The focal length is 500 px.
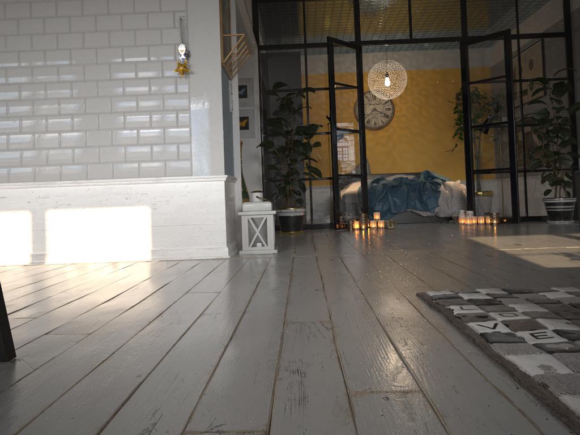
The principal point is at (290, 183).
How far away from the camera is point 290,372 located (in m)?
1.20

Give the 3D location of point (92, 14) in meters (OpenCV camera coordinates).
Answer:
(-1.44, -1.23, 3.65)

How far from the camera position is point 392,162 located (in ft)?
29.6

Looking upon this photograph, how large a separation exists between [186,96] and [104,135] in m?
0.66

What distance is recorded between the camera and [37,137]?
3.63 meters

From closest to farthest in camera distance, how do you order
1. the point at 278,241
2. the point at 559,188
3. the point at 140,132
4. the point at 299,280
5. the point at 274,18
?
1. the point at 299,280
2. the point at 140,132
3. the point at 278,241
4. the point at 559,188
5. the point at 274,18

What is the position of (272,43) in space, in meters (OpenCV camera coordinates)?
(-0.23, -1.79, 6.45)

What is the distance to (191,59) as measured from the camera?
3.62 metres

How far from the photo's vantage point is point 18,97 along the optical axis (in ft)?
12.0

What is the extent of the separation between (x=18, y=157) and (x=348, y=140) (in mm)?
3698

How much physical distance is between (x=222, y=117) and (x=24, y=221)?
5.37 feet

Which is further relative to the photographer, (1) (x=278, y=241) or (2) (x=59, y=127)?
(1) (x=278, y=241)

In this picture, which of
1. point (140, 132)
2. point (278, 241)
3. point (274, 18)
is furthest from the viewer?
point (274, 18)

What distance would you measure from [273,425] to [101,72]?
3268 mm

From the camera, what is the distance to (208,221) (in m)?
3.61

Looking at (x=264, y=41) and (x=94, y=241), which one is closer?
(x=94, y=241)

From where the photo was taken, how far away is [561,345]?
4.13 ft

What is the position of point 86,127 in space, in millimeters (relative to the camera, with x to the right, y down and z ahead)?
(-1470, -402, 3629)

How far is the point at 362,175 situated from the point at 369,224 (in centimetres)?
86

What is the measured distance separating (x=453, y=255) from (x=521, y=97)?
3925 millimetres

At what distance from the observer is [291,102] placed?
19.5 feet

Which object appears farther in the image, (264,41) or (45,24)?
(264,41)

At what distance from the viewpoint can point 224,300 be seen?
6.87 feet
